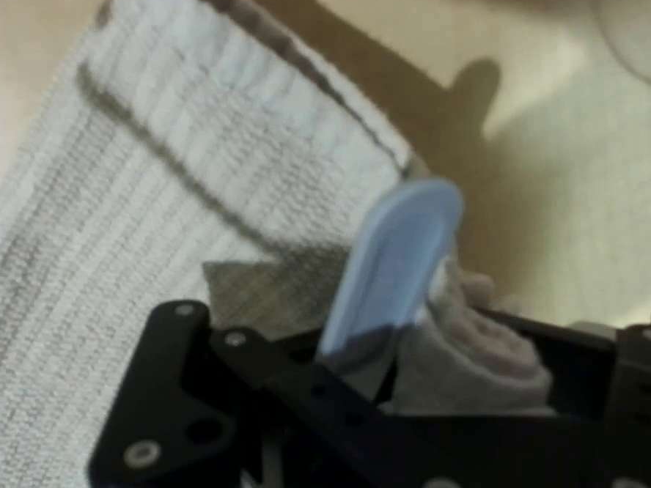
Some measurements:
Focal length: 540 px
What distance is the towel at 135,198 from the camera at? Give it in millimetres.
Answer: I'd say 159 millimetres.
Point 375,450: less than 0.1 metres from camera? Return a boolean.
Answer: true
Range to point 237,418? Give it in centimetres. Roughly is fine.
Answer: Point 237,418 sits about 10 centimetres away.
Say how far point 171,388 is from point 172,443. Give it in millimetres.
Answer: Just about 12 millimetres.
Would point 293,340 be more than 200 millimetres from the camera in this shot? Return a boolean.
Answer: false
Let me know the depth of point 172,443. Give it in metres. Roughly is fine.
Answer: It's about 0.09 metres away.
